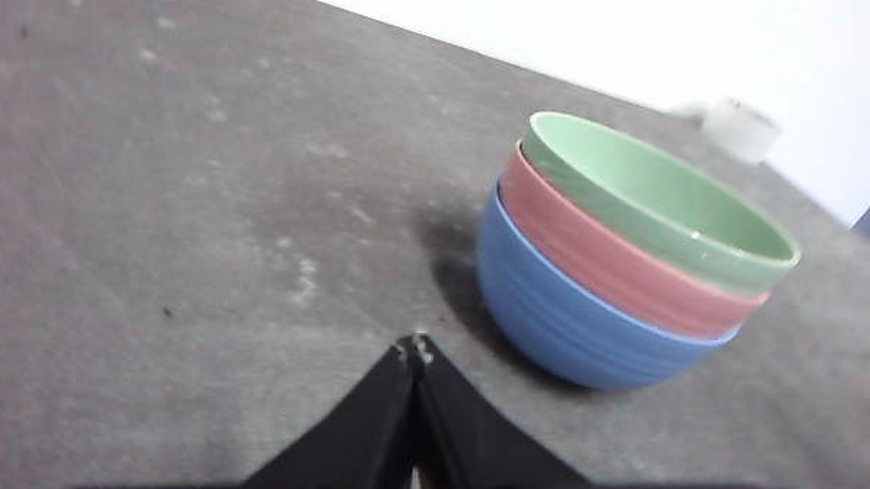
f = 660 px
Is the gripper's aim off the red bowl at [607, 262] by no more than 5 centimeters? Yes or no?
no
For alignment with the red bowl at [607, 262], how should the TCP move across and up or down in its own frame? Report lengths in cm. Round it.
right 9 centimeters, down 5 centimeters
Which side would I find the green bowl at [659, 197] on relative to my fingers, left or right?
right
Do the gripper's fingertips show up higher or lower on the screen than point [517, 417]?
higher
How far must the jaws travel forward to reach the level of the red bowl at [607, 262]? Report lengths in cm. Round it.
around 15 centimeters
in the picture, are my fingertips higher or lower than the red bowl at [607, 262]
lower
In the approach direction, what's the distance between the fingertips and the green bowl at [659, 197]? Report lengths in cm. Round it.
around 28 centimeters
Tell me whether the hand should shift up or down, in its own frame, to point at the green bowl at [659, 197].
down
